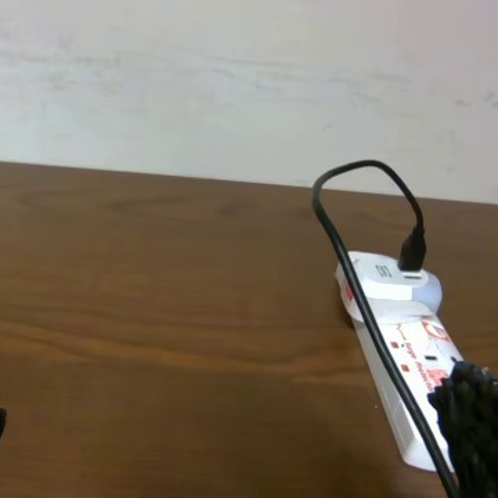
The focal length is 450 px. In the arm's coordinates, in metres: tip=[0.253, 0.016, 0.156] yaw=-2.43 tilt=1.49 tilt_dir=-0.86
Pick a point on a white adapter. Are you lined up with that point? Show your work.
White adapter: at (403, 292)
Where the gripper would land, going straight down: below the picture
Gap right in the picture: about 0.163 m
Gap up in the picture: about 0.232 m
Picture right, in the arm's axes = (cos(yaw), sin(yaw)) = (cos(-2.43), sin(-2.43)) = (-0.757, -0.653)
Picture up, in the arm's axes = (-sin(yaw), cos(yaw)) = (0.653, -0.757)
Move = gap right * picture right + gap up * picture up = 0.163 * (-0.757, -0.653) + 0.232 * (0.653, -0.757) = (0.028, -0.282) m
Target = tip + move = (0.253, 0.016) + (0.028, -0.282) = (0.281, -0.266) m
Length of the move = sqrt(0.028^2 + (-0.282)^2) = 0.283 m
Lined up (within 0.02 m)? 0.283 >= 0.02, so no
